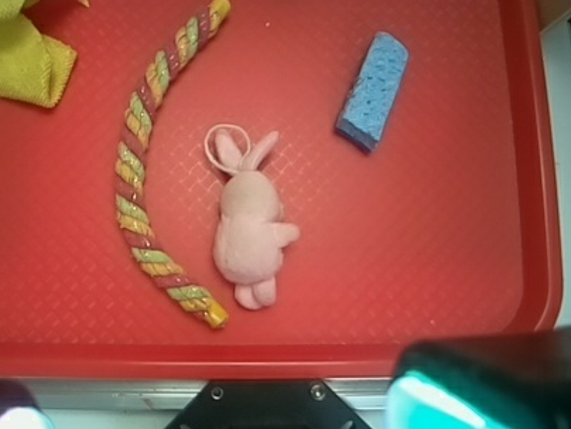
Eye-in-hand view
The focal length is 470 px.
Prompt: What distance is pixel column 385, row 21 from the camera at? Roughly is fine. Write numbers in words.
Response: three hundred twenty-two millimetres

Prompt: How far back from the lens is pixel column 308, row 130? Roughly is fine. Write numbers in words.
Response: three hundred three millimetres

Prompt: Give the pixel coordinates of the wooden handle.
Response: not visible

